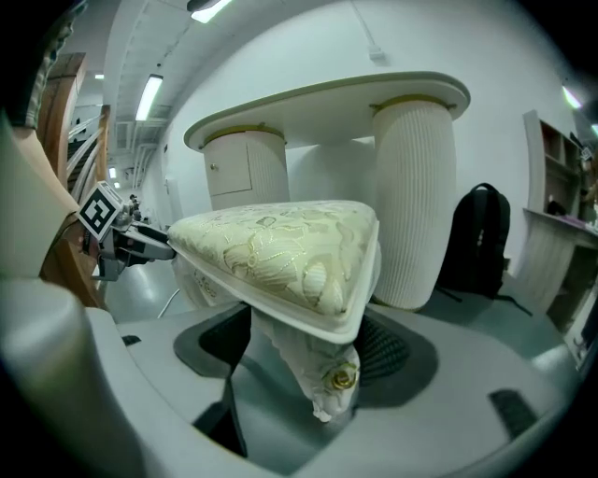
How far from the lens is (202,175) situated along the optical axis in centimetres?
97.3

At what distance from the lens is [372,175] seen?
647mm

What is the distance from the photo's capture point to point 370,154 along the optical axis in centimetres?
61.2

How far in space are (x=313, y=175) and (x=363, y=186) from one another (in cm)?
27.7

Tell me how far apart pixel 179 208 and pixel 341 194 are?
169.8cm

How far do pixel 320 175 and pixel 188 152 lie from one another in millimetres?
1237

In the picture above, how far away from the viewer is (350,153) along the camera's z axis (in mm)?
644

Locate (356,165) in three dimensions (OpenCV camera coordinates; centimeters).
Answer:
(27.7, -37.2, 64.5)

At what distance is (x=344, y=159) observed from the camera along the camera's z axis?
0.658 metres

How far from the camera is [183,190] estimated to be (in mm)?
1157

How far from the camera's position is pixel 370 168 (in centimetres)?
62.9

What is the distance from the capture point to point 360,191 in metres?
0.686

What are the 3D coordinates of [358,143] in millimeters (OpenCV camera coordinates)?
(288, -489, 614)

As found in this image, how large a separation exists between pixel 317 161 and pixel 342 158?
13.6 centimetres
